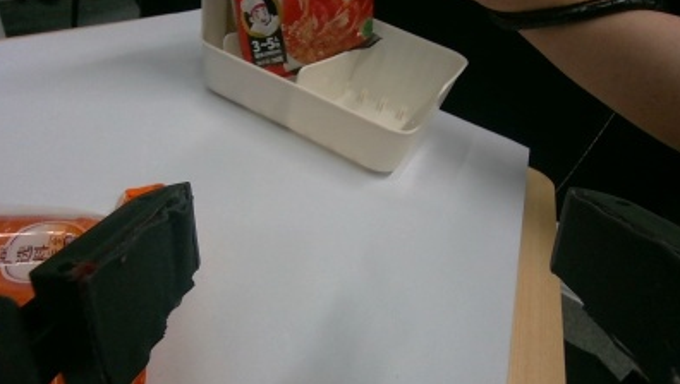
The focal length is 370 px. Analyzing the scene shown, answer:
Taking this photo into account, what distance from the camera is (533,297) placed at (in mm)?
280

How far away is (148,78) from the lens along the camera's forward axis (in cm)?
36.4

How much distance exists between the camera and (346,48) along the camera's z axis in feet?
1.258

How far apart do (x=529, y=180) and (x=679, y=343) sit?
40.4 centimetres

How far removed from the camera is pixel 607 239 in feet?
0.241

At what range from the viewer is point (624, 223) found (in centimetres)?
7.0

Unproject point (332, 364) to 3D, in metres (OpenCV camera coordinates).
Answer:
(-0.004, 0.089, 0.194)

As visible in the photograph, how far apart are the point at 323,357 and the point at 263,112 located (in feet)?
0.763

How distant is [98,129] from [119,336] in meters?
0.280

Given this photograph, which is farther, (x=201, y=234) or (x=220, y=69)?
(x=220, y=69)

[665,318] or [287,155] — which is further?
[287,155]

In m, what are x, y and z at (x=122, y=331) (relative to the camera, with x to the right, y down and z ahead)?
(-0.036, 0.023, 0.062)

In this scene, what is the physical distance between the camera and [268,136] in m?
0.340

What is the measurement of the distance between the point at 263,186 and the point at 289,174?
2.8cm

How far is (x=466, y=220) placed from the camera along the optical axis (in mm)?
319

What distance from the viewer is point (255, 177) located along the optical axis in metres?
0.291

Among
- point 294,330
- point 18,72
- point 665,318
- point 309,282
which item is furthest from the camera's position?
point 18,72

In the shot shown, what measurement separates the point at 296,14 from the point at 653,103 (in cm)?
30.6

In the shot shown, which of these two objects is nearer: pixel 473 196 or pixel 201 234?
pixel 201 234

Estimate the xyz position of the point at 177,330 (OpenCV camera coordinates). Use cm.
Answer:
(-8.1, 6.9, 18.6)

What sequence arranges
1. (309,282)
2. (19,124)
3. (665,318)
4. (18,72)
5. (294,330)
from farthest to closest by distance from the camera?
(18,72), (19,124), (309,282), (294,330), (665,318)

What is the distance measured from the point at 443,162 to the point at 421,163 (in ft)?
0.098

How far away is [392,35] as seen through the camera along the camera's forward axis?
0.388 metres
